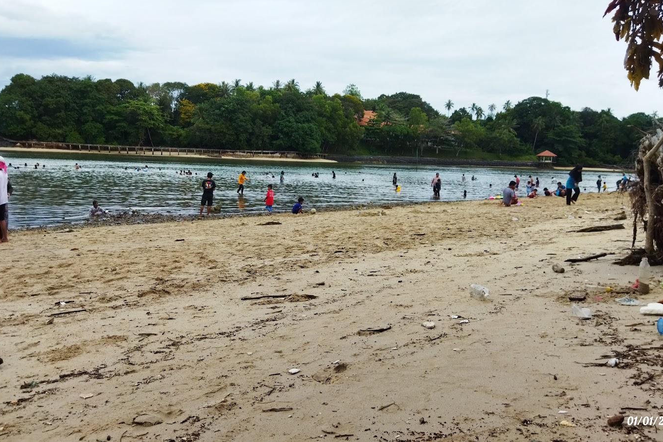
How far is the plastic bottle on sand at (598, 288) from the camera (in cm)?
587.9
